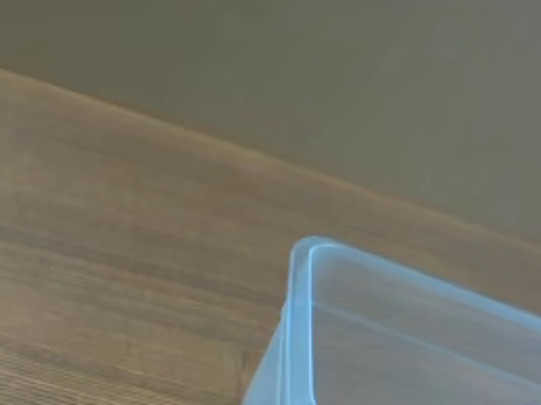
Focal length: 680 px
Which object, point x=533, y=324 or point x=462, y=278, has more distance to the camera? Use a full sentence.
Seen from the camera, of point x=533, y=324 and point x=462, y=278 the further one is point x=462, y=278.
How far does point x=308, y=353 sit from point x=180, y=376? Tell me briefly.
Straight-line distance, point x=180, y=376 to point x=308, y=353: 0.125 m.
What distance separates point x=222, y=272 from the camera? Use a full sentence.
The estimated depth of point x=222, y=272 from the camera is 0.447 m.
Please determine whether point x=180, y=376 is closer to the camera than point x=422, y=207.
Yes
What is the depth value of point x=345, y=374? Use a full sentence.
The camera is separated from point x=345, y=374 by 0.364 m.
Find the depth of point x=308, y=353. Use a full sentence.
Measured from the camera, point x=308, y=353 is 0.246 m away.
